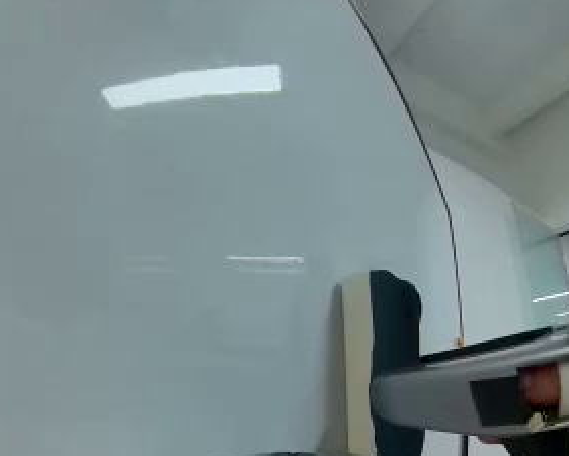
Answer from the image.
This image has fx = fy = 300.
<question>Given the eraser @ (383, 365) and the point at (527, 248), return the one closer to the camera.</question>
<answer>the eraser @ (383, 365)</answer>
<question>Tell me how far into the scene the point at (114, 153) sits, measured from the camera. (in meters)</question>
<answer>Around 0.088 m.</answer>
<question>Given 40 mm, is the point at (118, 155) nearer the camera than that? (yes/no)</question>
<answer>No.</answer>
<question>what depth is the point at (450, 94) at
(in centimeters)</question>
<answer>The camera is 255.4 cm from the point at (450, 94).</answer>
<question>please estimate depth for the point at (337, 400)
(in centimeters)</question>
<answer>It's roughly 14.7 cm from the lens.</answer>
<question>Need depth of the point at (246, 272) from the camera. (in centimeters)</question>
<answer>11.9 cm, roughly.</answer>
